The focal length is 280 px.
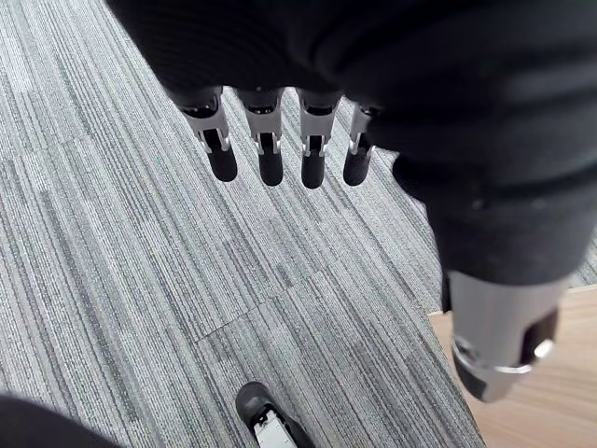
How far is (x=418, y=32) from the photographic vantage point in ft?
0.12

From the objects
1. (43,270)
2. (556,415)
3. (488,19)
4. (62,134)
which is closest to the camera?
(488,19)

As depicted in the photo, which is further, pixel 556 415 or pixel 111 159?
pixel 111 159

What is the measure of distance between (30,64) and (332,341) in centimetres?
86.4

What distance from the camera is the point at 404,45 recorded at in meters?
0.04

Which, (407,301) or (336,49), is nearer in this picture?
(336,49)

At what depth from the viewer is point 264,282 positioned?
546mm

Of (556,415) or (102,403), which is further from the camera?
(102,403)

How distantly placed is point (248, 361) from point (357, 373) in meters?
0.20

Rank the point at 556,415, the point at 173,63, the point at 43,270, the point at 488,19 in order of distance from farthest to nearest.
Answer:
the point at 43,270 → the point at 556,415 → the point at 173,63 → the point at 488,19

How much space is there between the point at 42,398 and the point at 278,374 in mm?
356

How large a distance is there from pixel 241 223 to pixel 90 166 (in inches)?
12.23

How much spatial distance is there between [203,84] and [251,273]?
1.623 ft

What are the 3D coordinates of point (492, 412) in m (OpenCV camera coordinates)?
(0.288, 0.279, 0.442)

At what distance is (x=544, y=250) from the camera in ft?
0.14

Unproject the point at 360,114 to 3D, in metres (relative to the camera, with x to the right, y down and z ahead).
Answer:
(0.023, -0.050, 0.122)

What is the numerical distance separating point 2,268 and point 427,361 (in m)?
0.77

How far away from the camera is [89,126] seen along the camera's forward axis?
1.920 ft

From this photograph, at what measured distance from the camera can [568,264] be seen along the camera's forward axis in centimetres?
4.6

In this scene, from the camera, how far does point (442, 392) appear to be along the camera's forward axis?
21.28 inches

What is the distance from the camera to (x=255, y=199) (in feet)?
1.98

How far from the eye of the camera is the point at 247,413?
1.466ft

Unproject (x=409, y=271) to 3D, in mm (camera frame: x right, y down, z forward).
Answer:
(223, 84, 618)
